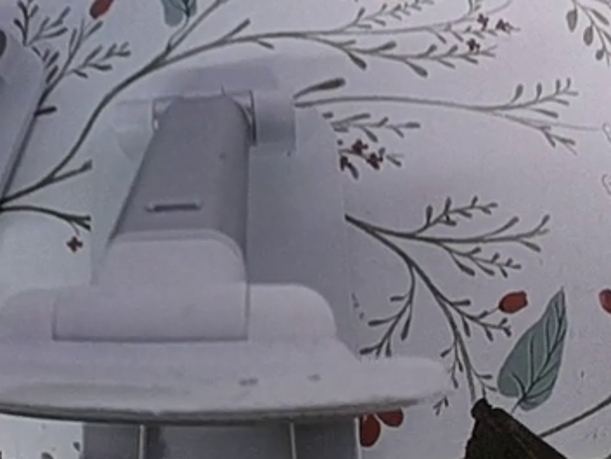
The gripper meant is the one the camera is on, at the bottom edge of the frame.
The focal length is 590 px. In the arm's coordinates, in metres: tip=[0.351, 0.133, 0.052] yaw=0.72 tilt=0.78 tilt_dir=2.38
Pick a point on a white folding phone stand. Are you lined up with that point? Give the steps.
White folding phone stand: pixel (217, 385)
Where the gripper would land, going straight down: (249, 426)
Offset right in the picture ~ 0.003 m
Offset up in the picture ~ 0.015 m
Picture right, in the arm's axes = (cos(yaw), sin(yaw)) = (cos(0.72), sin(0.72)) = (0.752, 0.659)
Picture up, in the arm's axes = (-sin(yaw), cos(yaw)) = (-0.659, 0.752)
Move = offset right * picture right + offset up * picture up = 0.003 * (0.752, 0.659) + 0.015 * (-0.659, 0.752) = (-0.008, 0.013) m
Goal = tip + move = (0.351, 0.133) + (-0.008, 0.013) = (0.343, 0.146) m
Distance to move = sqrt((-0.008)**2 + 0.013**2) = 0.015 m
Lined up (within 0.02 m)? 0.015 < 0.02, so yes
